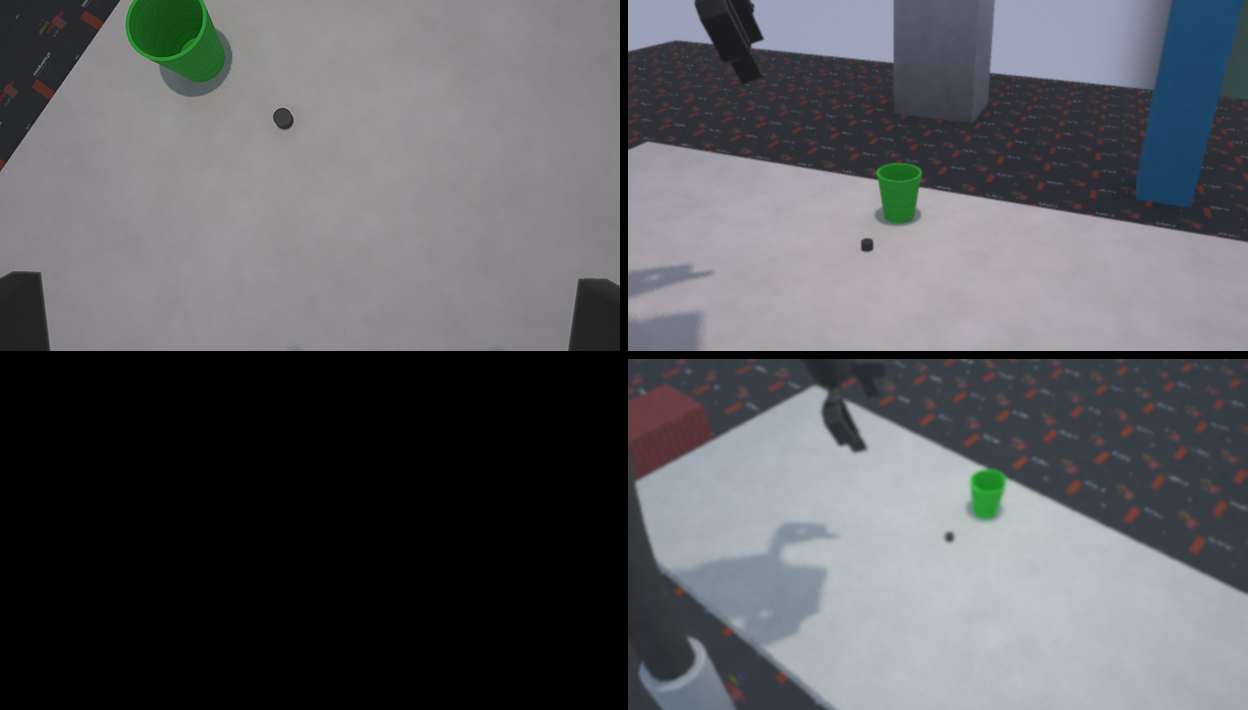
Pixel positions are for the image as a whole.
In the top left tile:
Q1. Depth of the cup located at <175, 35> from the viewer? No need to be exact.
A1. I'd estimate 39 cm.

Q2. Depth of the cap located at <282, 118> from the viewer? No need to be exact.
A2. I'd estimate 38 cm.

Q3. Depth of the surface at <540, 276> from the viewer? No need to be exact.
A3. I'd estimate 35 cm.

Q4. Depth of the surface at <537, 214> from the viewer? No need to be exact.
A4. I'd estimate 36 cm.

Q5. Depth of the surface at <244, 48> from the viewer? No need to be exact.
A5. I'd estimate 41 cm.

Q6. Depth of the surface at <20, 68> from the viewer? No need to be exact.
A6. I'd estimate 141 cm.

